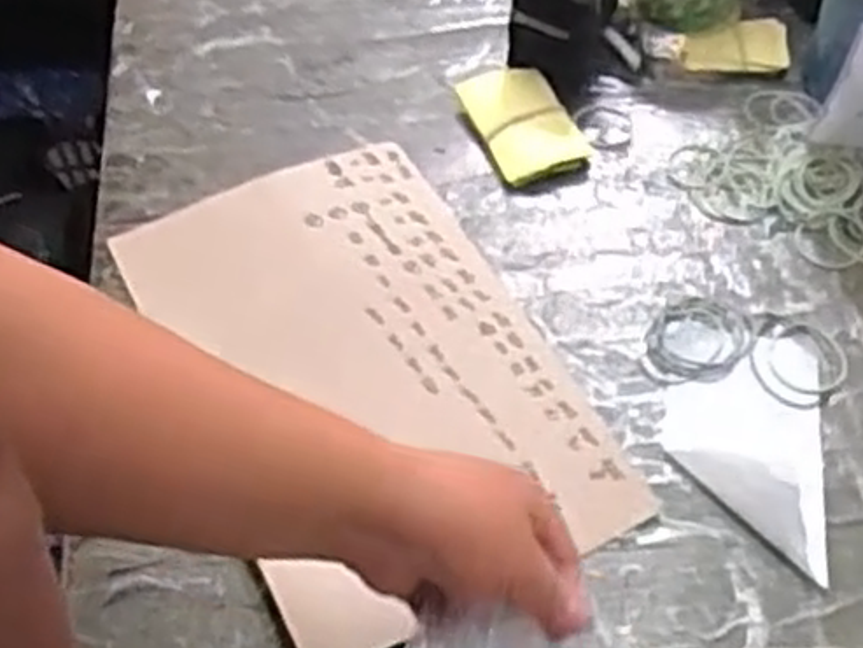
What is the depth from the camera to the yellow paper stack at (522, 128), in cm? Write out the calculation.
Edges: (486, 70), (554, 180)
Actual size across the view ≈ 8.8 cm
Size in the image = √((554 − 486)² + (180 − 70)²) = 129 px
Focal length ≈ 1200 px
Depth = focal length × actual size / size in the image = 1200 × 8.8 / 129 = 81.9 cm
